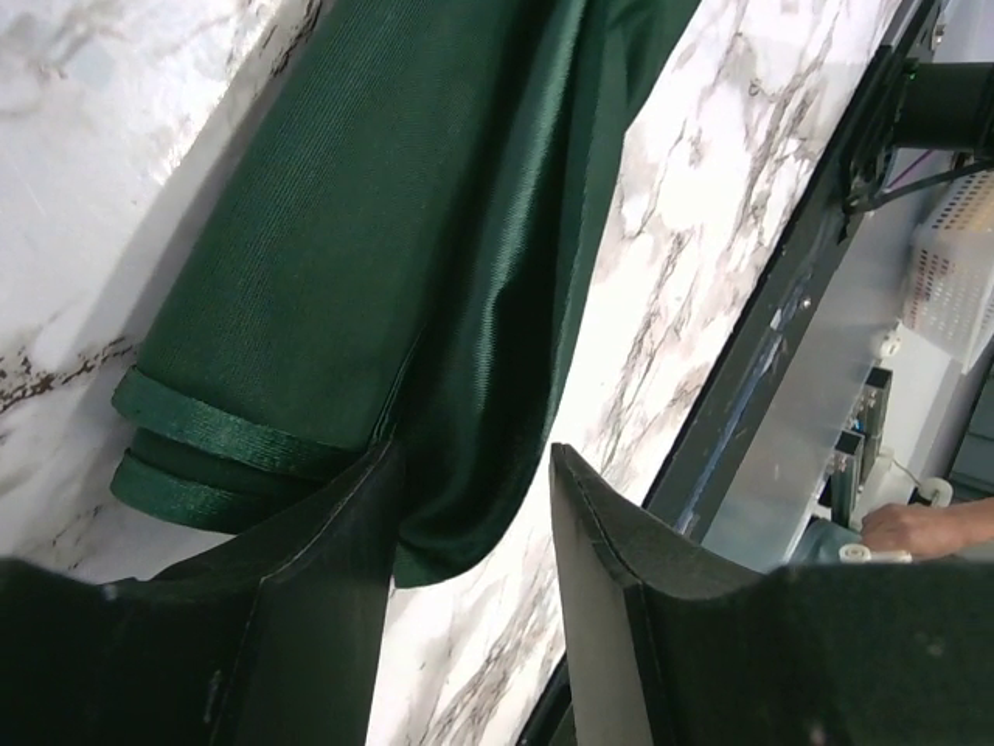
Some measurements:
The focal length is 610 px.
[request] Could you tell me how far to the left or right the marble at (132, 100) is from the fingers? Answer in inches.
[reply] 2.3 inches to the left
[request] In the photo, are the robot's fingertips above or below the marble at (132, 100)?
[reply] below
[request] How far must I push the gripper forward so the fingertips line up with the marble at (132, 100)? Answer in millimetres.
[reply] ~23 millimetres
